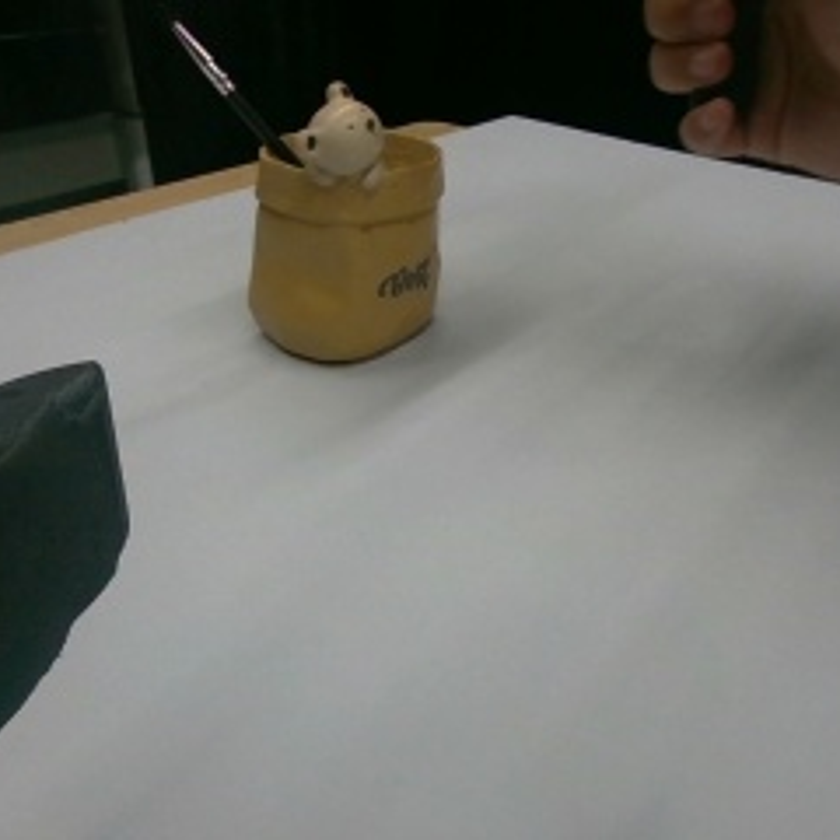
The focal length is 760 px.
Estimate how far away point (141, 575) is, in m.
0.217
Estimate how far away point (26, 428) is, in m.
0.071
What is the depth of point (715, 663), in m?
0.199
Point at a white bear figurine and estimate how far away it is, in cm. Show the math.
Position in the image: (337, 145)
Opposite edges: (338, 181), (345, 87)
Apparent span = √((345 - 338)² + (181 - 87)²) = 94 px
True span ≈ 3.4 cm
Depth = focal length × true span / apparent span = 760 × 3.4 / 94 = 27.5 cm
